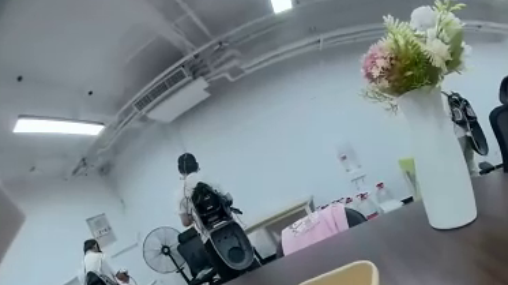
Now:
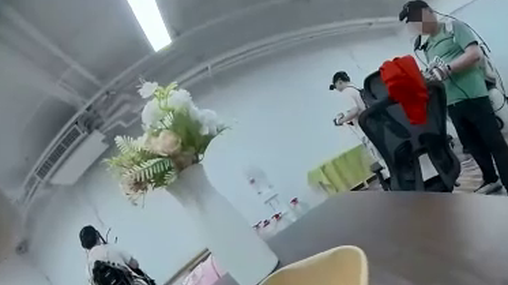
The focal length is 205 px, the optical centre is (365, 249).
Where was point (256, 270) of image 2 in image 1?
[465, 212]
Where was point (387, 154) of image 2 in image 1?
[507, 155]
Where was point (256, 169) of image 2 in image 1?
[349, 147]
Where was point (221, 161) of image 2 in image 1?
[317, 133]
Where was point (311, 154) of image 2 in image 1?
[403, 144]
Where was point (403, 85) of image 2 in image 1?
out of view
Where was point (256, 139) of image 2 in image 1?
[354, 119]
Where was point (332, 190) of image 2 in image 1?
hidden
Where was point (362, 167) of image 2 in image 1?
hidden
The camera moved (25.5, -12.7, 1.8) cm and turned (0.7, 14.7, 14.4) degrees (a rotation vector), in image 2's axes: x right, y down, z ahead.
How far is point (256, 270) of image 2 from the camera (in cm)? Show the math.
Match in image 1: (465, 212)
Lens distortion: too large to triangulate
Depth by eye: about 34.1 cm
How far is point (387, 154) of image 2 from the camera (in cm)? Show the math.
Match in image 1: (507, 155)
Lens distortion: too large to triangulate
Depth by eye: about 112.7 cm
